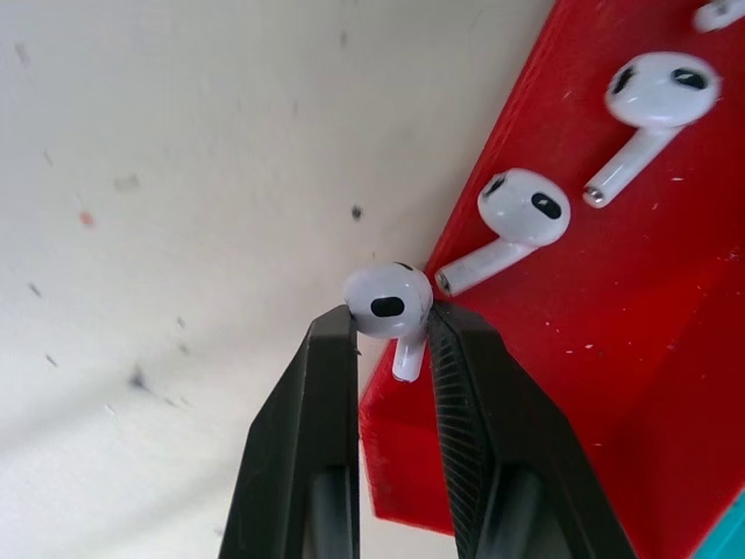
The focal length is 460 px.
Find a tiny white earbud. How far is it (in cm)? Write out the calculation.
Pixel: (389, 309)
Endpoints: (366, 334), (431, 306)
Apparent size = √((431 − 366)² + (334 − 306)²) = 71 px
True size ≈ 1.5 cm
Distance = focal length × true size / apparent size = 460 × 1.5 / 71 = 9.7 cm
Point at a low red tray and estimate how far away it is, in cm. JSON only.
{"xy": [607, 349], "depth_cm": 13.4}
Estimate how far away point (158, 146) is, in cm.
10.9
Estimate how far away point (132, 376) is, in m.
0.13
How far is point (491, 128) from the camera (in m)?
0.11
